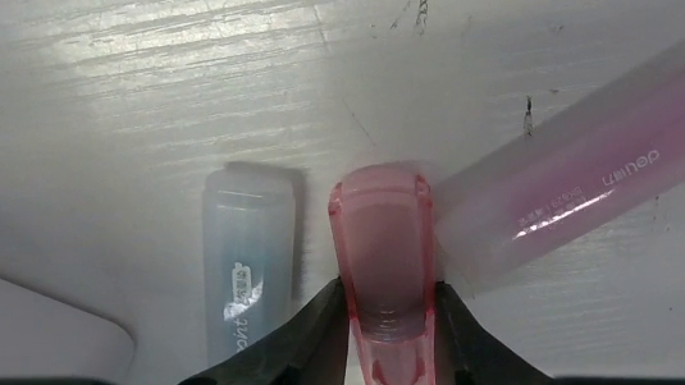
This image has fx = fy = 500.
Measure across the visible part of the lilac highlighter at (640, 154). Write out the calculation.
Actual size: about 2.2 cm
Opposite edges: (619, 114), (660, 191)
Apparent size = sqrt((660 - 619)^2 + (191 - 114)^2) = 87 px
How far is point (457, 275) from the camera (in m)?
0.147
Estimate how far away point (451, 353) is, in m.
0.094
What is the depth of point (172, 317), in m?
0.154
